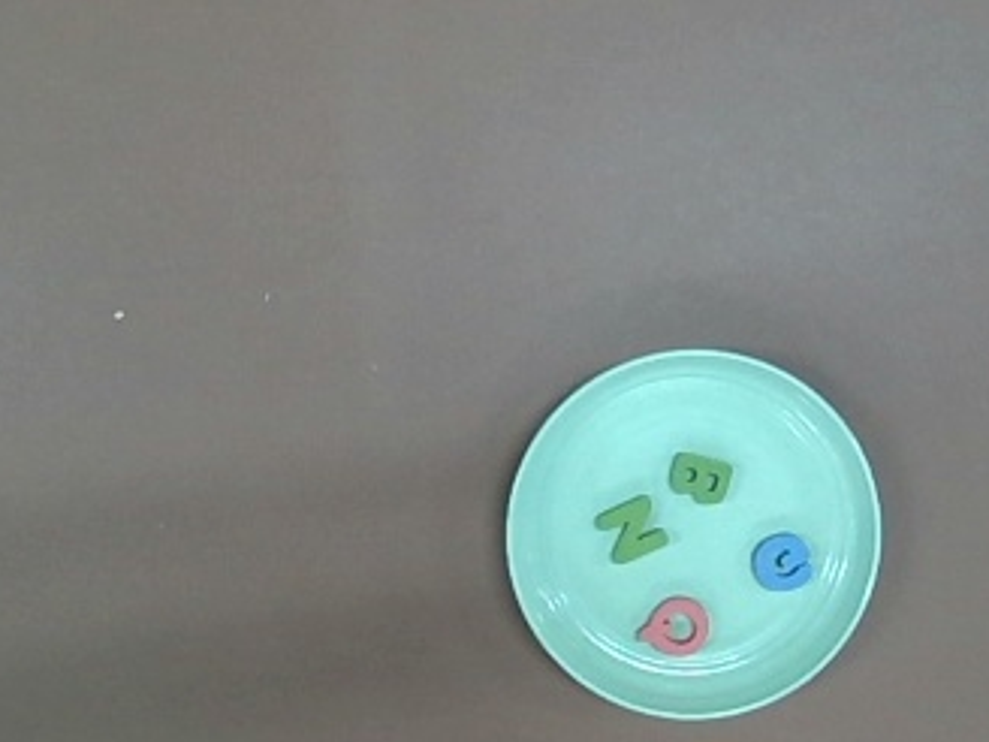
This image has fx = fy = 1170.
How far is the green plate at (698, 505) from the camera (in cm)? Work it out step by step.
Real size ~ 19.9 cm
Edge pixels: (508, 533), (878, 533)
Size in the image = 878 - 508 = 370 px
Distance = focal length * real size / size in the image = 1170 * 19.9 / 370 = 62.9 cm
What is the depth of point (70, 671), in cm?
65.2
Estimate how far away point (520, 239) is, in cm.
63.1
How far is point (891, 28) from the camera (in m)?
0.620
